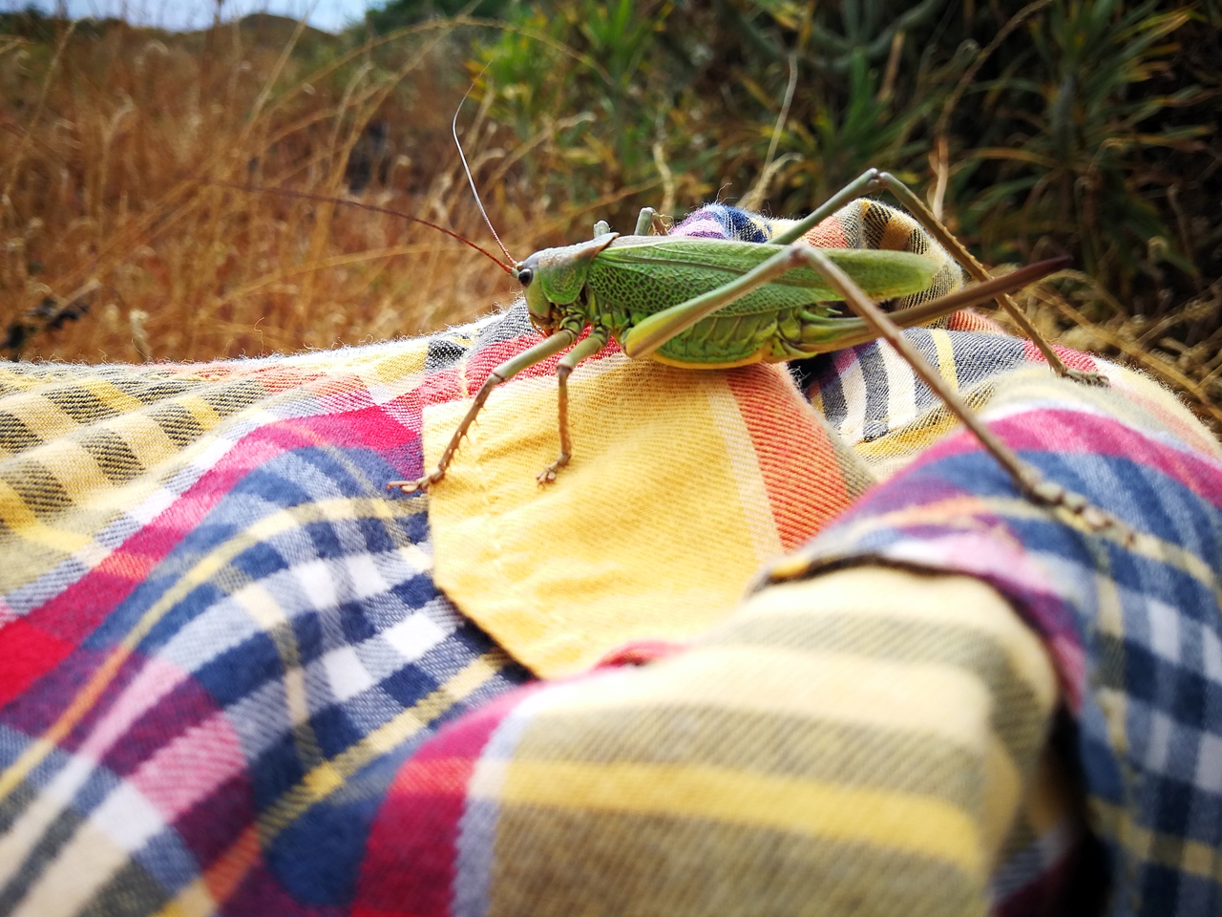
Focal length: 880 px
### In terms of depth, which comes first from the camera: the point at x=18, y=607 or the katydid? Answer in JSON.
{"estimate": "point at x=18, y=607"}

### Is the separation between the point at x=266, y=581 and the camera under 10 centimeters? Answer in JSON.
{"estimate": true}

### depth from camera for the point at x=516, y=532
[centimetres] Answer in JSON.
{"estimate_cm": 7.9}

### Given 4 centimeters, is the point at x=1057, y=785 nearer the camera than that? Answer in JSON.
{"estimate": false}

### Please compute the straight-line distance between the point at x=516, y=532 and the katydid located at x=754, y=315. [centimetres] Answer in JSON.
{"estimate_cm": 3.5}

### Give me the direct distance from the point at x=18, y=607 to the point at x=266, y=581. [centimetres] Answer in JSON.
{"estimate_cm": 2.0}

